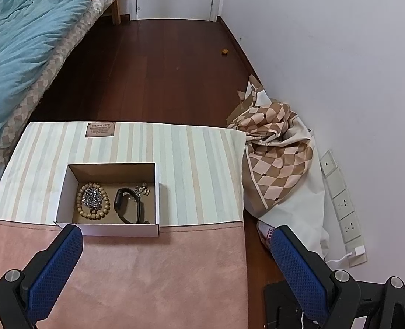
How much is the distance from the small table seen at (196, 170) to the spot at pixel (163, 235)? 162 millimetres
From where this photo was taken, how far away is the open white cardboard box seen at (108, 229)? 345 millimetres
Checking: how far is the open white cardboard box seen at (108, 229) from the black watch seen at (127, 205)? 84 millimetres
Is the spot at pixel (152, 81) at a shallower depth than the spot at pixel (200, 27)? yes
